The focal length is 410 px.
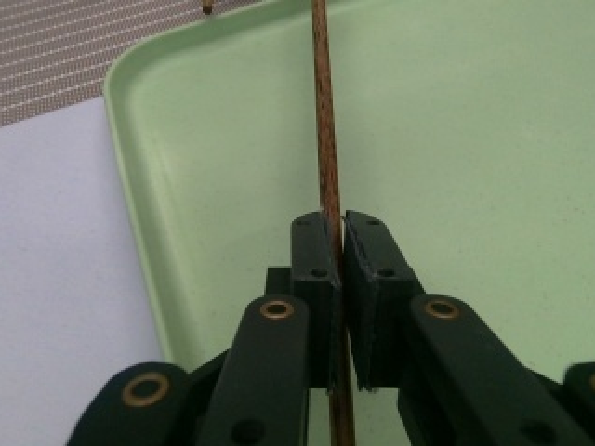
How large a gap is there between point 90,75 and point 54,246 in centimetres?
10.3

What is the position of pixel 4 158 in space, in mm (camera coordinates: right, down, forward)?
(-131, -29, 177)

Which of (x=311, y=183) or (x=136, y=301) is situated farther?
(x=311, y=183)

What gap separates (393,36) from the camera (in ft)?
0.667

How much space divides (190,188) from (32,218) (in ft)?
0.212

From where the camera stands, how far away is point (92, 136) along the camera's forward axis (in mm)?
181

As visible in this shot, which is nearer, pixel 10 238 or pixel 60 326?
pixel 60 326

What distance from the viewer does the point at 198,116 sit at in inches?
7.13

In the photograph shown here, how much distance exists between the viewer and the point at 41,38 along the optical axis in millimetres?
228

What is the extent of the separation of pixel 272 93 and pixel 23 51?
0.151 meters

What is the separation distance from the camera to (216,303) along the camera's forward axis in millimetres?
133

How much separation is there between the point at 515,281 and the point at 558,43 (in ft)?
0.436

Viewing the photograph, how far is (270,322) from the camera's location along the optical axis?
0.221 feet

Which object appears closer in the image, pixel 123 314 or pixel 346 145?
pixel 123 314

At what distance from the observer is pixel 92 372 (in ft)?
0.409

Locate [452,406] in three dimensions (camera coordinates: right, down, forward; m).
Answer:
(0.021, 0.025, 0.054)

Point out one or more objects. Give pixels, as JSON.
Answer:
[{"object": "thin wooden chopstick", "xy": [322, 121]}]

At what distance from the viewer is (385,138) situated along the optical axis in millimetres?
167
